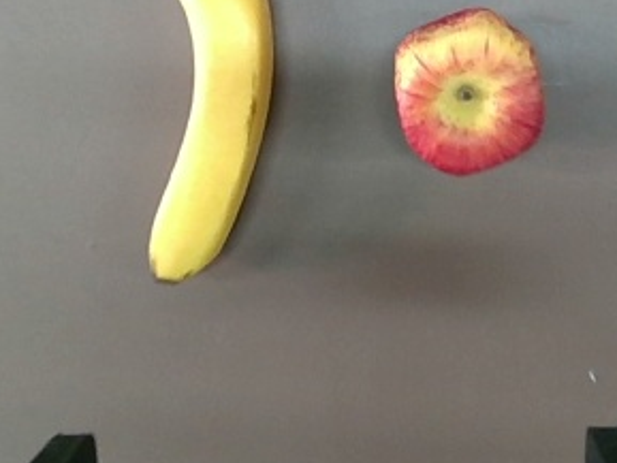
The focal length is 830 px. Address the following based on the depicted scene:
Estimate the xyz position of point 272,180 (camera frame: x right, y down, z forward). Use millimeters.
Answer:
(-17, -27, 424)

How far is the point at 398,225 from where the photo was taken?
1.375 ft

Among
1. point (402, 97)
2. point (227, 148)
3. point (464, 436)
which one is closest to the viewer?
point (402, 97)

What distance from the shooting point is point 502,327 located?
425 millimetres

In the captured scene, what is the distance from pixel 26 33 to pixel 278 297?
0.185 m

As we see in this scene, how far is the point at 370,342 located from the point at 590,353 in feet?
0.372

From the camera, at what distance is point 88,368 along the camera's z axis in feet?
1.547

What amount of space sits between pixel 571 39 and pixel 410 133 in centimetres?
9.9

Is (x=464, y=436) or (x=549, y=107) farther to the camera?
(x=464, y=436)

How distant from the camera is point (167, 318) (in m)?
0.456

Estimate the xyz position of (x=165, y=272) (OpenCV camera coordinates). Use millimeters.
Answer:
(-68, 19, 417)

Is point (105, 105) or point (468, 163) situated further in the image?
point (105, 105)

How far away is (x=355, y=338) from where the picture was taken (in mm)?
441

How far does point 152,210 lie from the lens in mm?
439

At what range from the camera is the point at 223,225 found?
1.334ft

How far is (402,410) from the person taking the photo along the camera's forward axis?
448mm

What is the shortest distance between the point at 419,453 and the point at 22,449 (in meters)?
0.220

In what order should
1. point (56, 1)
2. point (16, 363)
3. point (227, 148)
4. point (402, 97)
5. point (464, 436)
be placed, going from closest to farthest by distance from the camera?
point (402, 97) < point (227, 148) < point (56, 1) < point (464, 436) < point (16, 363)

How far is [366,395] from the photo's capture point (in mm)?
449

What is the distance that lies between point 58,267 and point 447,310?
0.205 m

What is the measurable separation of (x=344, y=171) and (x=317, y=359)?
0.337ft

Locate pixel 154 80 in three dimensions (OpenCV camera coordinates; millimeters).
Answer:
(-76, -76, 419)

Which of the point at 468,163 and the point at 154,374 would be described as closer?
the point at 468,163
